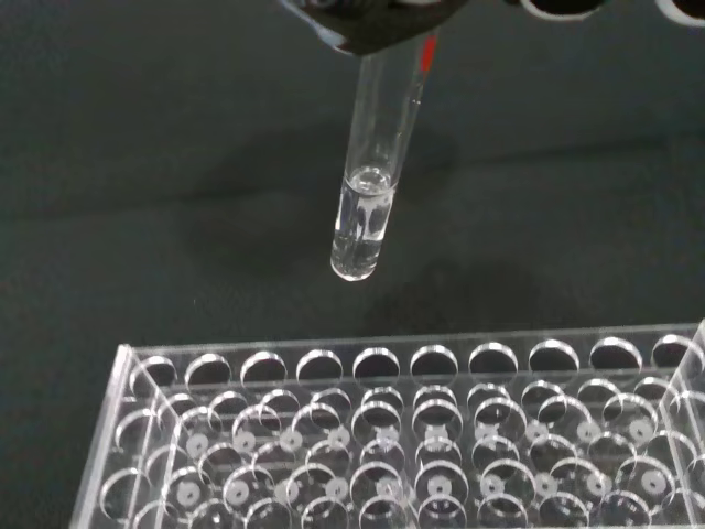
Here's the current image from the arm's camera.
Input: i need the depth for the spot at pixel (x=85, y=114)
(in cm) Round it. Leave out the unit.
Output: 52
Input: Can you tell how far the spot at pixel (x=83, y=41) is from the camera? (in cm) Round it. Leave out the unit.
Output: 59
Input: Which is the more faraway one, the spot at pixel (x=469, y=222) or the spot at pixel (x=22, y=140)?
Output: spot at pixel (x=22, y=140)
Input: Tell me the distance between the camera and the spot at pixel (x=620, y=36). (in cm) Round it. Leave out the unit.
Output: 51
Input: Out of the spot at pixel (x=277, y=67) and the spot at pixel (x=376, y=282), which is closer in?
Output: spot at pixel (x=376, y=282)
